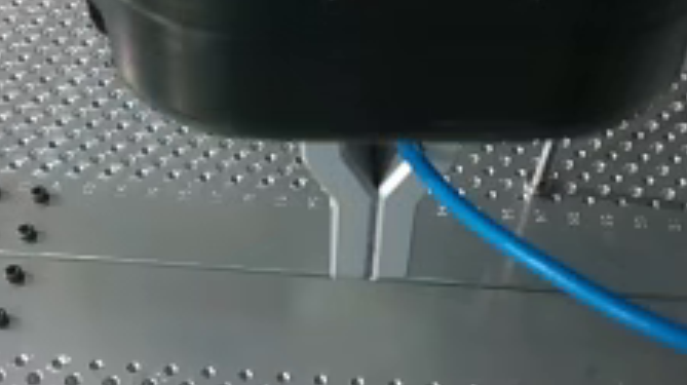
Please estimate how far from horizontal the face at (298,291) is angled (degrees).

0

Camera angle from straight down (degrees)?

42

